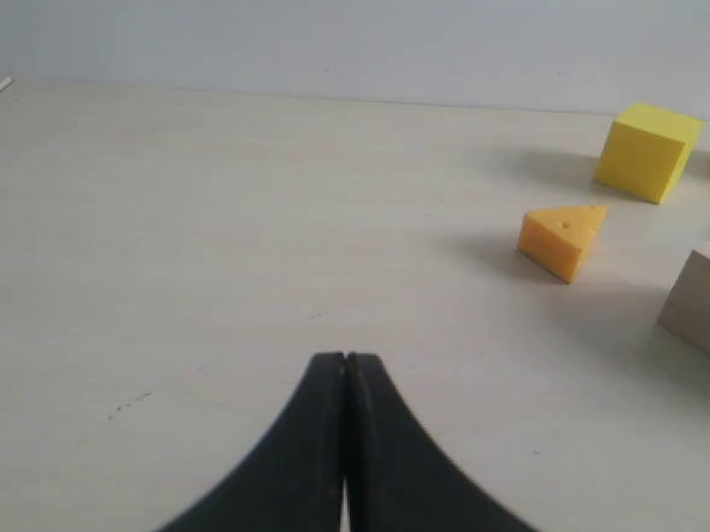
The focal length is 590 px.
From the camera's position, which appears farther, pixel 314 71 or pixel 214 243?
pixel 314 71

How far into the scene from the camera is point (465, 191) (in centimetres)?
52.1

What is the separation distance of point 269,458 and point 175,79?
2.126 feet

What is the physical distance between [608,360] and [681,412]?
0.152 feet

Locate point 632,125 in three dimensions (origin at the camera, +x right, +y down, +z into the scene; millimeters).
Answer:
(236, -120, 507)

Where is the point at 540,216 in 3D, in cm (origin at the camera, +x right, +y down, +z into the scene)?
(13.4, -3.6, 43.2)

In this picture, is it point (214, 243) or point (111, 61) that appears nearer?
point (214, 243)

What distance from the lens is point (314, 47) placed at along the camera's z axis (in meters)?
0.628

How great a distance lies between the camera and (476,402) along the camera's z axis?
0.338 m

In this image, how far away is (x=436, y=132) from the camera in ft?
2.006

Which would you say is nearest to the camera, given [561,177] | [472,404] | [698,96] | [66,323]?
[472,404]

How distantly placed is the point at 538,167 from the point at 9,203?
1.508 ft

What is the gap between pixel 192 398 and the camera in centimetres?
32.8

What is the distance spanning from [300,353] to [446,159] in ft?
0.943

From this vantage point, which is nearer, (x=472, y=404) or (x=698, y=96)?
(x=472, y=404)

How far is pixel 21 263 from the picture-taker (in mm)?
407

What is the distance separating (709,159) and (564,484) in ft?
1.456

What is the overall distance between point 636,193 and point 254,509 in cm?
54.0

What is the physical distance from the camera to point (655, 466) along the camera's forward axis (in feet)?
1.032

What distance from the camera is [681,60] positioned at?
25.03 inches

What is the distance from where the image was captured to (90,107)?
60.9 centimetres

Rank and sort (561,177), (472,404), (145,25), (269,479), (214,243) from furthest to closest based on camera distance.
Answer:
(145,25) > (561,177) > (214,243) > (472,404) > (269,479)

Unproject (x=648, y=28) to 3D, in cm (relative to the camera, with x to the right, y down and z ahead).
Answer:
(30.4, -24.7, 61.4)
